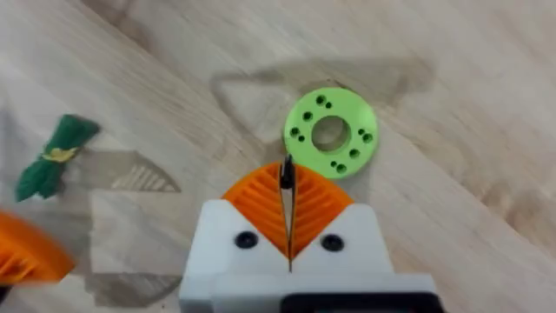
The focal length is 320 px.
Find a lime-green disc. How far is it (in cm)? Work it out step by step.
Pixel: (327, 103)
Edge pixels: (291, 111), (373, 151)
Size in pixels = √((373 − 291)² + (151 − 111)²) = 91 px
Physical size ≈ 8.7 cm
Distance from the camera = focal length × physical size / size in pixels = 320 × 8.7 / 91 = 30.6 cm
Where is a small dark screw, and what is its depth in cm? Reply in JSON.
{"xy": [331, 242], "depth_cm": 13.8}
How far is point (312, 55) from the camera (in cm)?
30.2
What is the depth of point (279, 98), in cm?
31.2
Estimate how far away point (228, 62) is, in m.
0.304
